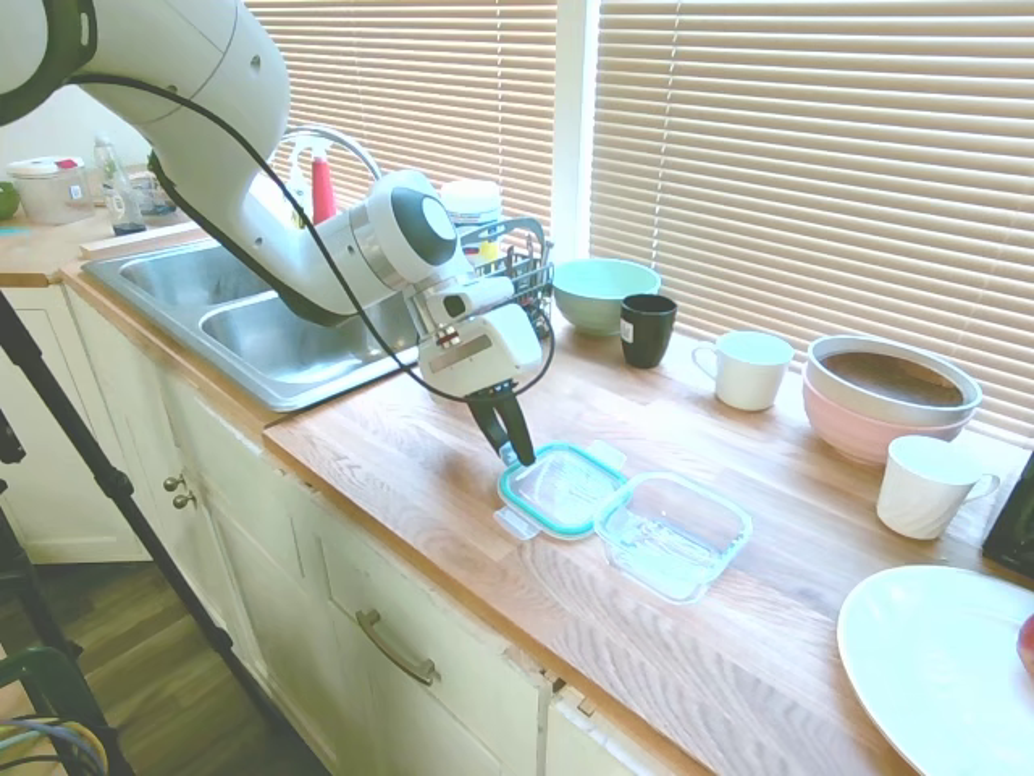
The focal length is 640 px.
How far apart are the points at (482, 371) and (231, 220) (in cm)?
29.0
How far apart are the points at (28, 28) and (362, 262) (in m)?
0.344
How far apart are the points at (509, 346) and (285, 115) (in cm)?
29.1
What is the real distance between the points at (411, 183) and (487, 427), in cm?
28.3
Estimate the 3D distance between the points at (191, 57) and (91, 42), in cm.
6.8
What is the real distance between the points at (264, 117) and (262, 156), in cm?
3.2
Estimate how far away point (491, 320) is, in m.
0.648
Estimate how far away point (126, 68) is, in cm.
36.9
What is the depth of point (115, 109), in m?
0.400
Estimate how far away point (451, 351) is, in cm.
73.8
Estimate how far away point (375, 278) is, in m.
0.618
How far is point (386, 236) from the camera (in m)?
0.596
